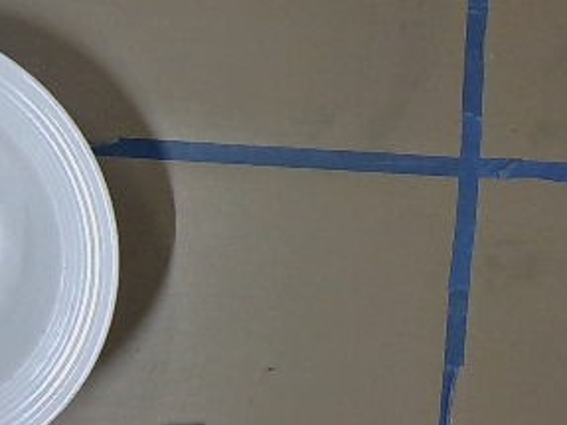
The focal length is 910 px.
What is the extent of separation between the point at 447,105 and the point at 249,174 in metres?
0.104

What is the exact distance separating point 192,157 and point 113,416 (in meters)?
0.141

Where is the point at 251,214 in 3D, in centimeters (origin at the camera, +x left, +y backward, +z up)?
(1.5, -46.7, -0.1)

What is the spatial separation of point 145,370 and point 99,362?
0.023m

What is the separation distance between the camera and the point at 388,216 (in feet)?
1.500

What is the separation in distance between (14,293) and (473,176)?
0.764 ft

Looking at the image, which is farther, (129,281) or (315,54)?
(129,281)

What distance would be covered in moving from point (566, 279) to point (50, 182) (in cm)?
25.4

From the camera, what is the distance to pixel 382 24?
437 mm

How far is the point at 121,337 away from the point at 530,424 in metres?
0.212

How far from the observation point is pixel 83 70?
18.23 inches

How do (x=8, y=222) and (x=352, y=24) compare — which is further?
(x=8, y=222)

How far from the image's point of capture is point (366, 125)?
0.449 m

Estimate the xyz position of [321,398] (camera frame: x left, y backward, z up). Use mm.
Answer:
(-20, -482, -94)

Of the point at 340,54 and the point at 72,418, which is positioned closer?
the point at 340,54

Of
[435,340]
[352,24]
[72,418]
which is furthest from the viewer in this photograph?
[72,418]

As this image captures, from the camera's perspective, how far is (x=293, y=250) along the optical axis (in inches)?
18.40

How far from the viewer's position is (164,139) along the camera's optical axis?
0.465m

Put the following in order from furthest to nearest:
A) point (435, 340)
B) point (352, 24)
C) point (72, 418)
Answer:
point (72, 418), point (435, 340), point (352, 24)

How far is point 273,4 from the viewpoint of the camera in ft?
1.451

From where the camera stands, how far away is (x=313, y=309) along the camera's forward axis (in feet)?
1.551

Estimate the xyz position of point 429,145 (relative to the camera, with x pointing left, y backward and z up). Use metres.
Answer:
(-0.072, -0.446, 0.033)

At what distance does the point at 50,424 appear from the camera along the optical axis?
50.5 cm
